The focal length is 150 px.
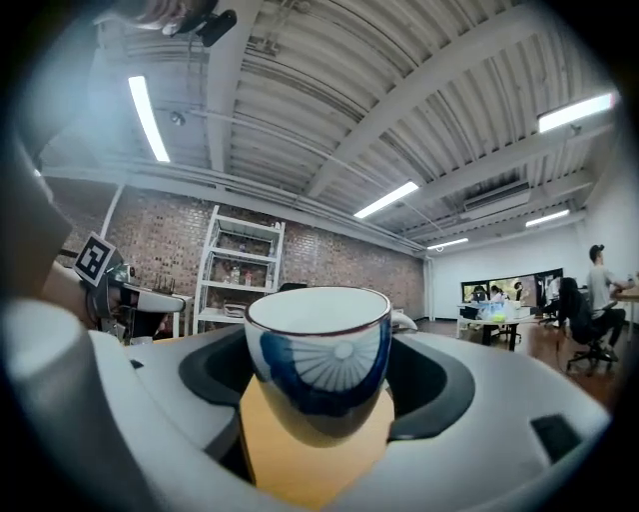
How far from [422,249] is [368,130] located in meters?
4.531

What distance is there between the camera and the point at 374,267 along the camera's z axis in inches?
156.83

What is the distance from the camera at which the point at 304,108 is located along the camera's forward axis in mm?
1370

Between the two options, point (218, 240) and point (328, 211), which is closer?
point (218, 240)

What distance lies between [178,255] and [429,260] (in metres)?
7.086

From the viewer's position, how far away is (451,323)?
138.31 inches

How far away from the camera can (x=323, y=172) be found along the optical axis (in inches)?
85.39

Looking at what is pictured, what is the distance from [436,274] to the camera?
4.642 meters

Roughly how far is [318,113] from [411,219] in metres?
3.468

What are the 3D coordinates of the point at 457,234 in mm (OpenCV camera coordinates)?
(4237, -468, 3695)

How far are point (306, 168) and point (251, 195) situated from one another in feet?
3.733

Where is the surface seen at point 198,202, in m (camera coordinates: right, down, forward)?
(-2.088, -0.813, 2.142)

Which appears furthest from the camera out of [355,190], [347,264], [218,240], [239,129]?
[347,264]

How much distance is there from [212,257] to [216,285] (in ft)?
2.371

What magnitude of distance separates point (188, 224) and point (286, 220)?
1763 mm

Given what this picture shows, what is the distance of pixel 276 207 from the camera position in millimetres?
2819

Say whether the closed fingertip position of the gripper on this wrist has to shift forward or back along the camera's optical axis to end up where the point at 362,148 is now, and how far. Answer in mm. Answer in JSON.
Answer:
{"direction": "forward", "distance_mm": 1513}

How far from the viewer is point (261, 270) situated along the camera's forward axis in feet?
8.016

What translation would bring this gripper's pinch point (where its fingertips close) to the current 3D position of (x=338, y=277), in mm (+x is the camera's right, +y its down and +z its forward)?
(439, 564, 3221)

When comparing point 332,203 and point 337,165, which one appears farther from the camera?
point 332,203

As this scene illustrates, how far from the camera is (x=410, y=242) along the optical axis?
429.6 cm

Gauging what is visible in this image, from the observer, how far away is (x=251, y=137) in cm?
172.9

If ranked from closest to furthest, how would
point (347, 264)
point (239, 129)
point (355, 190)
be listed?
point (239, 129) → point (355, 190) → point (347, 264)

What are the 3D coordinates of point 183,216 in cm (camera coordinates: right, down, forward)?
(-226.2, -55.2, 198.8)

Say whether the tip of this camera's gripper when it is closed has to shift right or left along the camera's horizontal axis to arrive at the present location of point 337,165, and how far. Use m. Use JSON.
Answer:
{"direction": "right", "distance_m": 0.258}

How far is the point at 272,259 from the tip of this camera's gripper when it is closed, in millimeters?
1970

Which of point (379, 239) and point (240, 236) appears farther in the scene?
point (379, 239)
